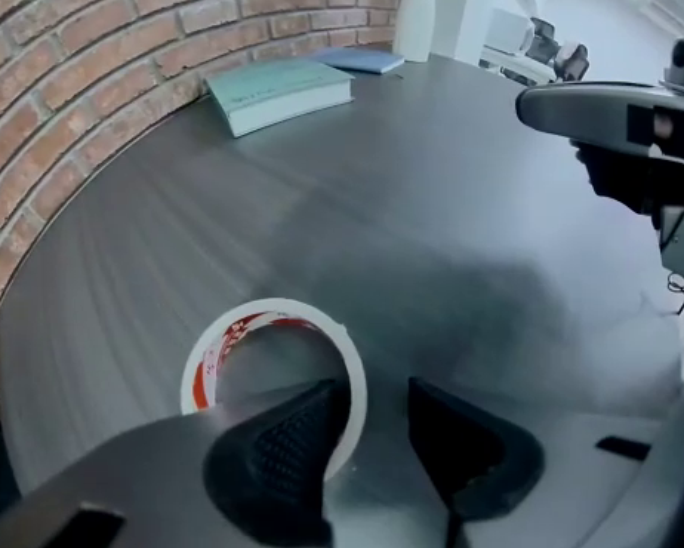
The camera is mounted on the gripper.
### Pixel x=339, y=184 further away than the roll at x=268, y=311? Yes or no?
Yes

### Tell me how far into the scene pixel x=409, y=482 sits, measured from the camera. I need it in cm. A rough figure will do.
About 8 cm

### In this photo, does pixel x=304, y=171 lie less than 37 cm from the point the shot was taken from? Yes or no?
Yes

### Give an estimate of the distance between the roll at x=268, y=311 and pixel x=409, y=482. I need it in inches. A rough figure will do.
About 4 in

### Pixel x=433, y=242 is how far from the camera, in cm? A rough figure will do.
About 15 cm

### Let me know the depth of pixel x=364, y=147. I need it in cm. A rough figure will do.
About 21 cm

